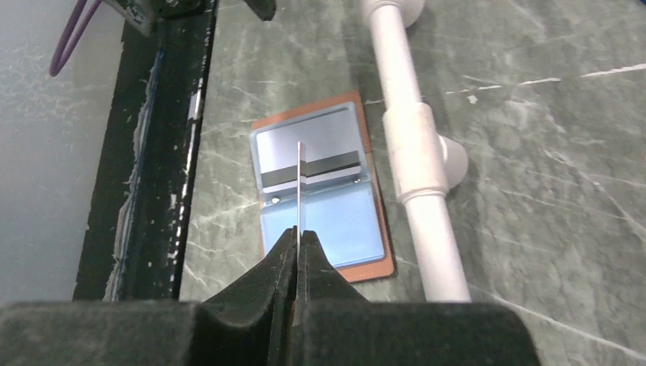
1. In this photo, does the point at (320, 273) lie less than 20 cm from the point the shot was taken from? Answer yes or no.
yes
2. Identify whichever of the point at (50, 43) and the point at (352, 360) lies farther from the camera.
the point at (50, 43)
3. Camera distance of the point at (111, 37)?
46.9 cm
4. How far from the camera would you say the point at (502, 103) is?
29.9 cm
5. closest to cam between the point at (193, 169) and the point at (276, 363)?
the point at (276, 363)
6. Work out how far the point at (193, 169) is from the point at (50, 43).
33.0 cm
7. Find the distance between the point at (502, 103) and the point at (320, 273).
26.0 cm
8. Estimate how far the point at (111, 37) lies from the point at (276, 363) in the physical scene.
52.9 cm
